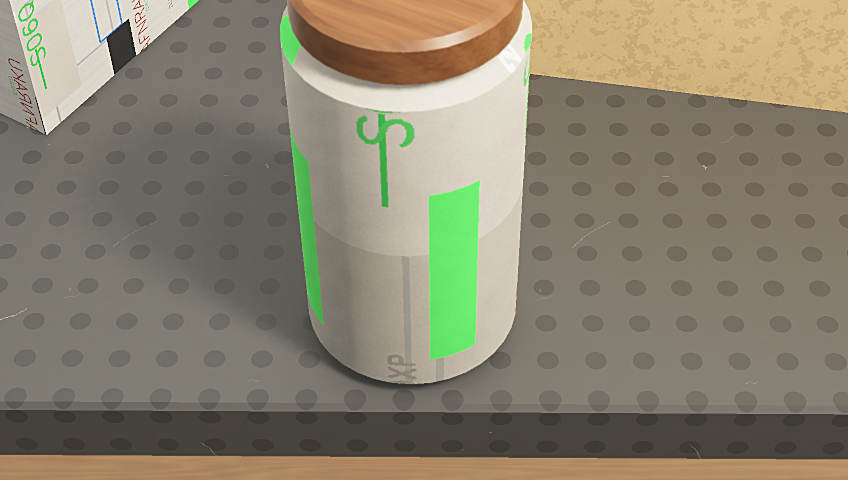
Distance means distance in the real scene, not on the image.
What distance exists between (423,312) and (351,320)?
0.082ft

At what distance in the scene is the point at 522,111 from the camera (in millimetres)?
417

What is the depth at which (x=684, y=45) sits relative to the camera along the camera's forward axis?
1.834ft

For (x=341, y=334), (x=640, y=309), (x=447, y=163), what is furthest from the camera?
(x=640, y=309)

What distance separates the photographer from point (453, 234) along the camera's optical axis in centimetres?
42.6

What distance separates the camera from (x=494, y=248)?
0.443 meters

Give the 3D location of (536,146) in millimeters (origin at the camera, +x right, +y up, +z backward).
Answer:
(42, 35, -557)

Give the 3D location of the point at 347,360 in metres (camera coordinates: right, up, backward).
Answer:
(-0.025, -0.039, -0.477)

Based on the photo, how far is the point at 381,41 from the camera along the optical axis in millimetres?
376

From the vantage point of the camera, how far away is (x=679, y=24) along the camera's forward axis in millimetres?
552

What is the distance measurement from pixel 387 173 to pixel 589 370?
0.395 feet

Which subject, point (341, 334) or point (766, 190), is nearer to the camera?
point (341, 334)

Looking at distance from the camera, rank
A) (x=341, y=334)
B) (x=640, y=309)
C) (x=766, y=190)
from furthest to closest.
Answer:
(x=766, y=190) → (x=640, y=309) → (x=341, y=334)

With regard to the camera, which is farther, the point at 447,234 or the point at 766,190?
the point at 766,190

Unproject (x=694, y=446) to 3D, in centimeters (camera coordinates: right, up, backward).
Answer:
(9.0, -6.9, -49.0)

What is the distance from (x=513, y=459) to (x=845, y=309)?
0.803m

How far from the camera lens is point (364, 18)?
381 mm

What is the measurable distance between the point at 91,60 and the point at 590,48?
19.2 cm

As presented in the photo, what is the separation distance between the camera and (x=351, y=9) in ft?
1.259

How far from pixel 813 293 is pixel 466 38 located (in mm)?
191

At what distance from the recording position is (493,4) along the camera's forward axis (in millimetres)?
385

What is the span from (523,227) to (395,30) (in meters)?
0.164

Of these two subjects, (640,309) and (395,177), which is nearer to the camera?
(395,177)
